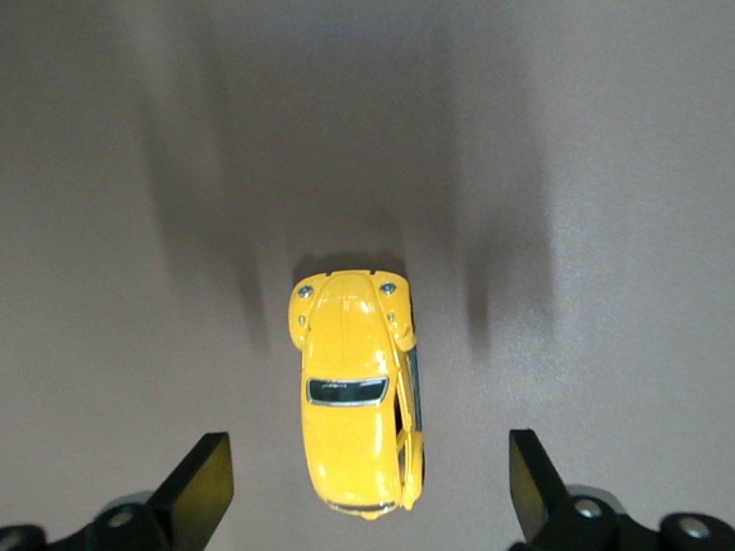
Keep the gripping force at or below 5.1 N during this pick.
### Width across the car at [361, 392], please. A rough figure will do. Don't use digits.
forty-two millimetres

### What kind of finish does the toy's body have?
Smooth and glossy

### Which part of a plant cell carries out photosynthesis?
The chloroplast

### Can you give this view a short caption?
Yellow toy car between gripper fingers

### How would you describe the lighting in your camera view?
The lighting is rather dim and uneven, with soft dark shadows across the upper part of the surface.

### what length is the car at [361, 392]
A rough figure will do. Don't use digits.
eighty-nine millimetres

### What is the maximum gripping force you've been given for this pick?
5.1 N

